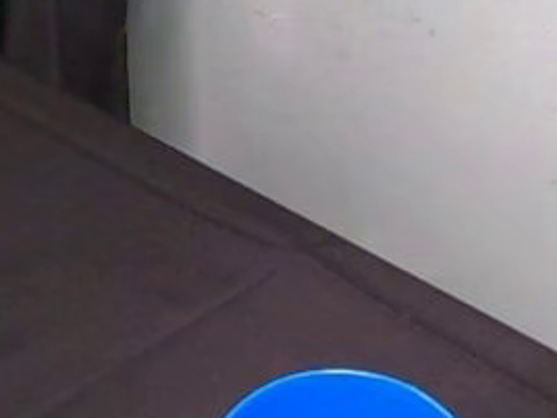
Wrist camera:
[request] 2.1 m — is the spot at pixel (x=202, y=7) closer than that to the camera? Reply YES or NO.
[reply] YES
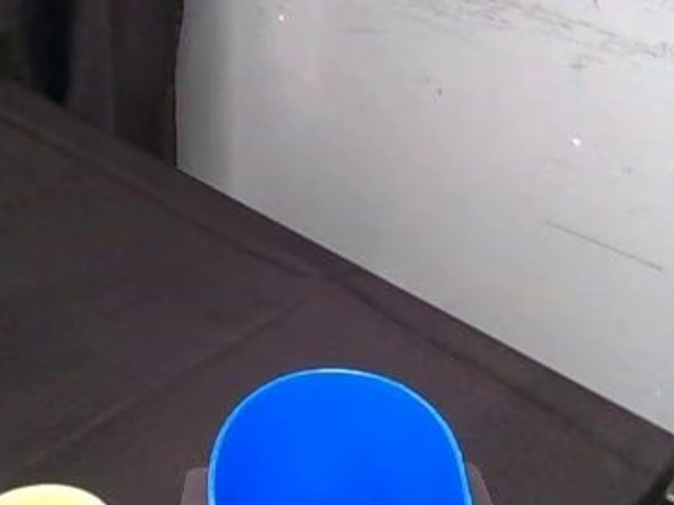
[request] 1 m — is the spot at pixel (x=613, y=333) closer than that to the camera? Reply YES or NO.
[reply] YES
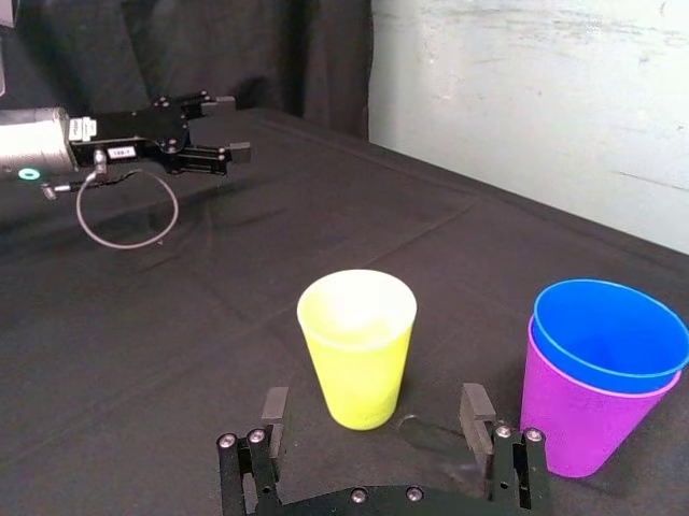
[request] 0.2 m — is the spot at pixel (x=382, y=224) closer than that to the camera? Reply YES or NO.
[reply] NO
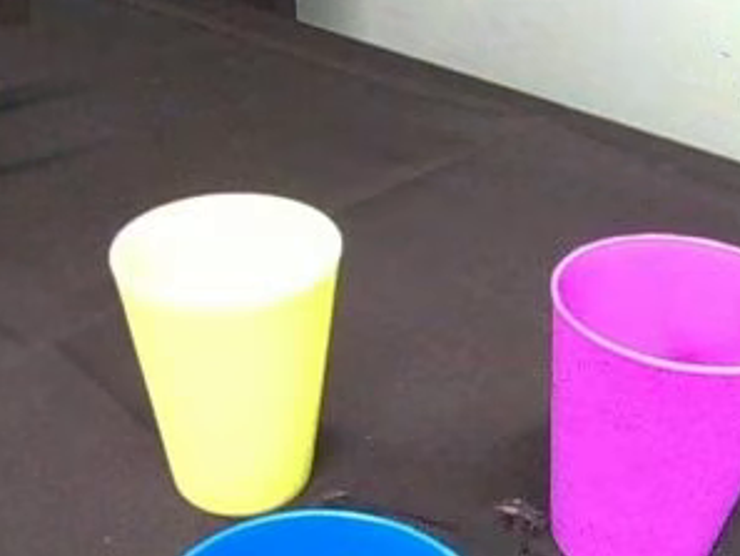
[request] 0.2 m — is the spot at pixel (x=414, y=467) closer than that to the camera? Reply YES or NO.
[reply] NO
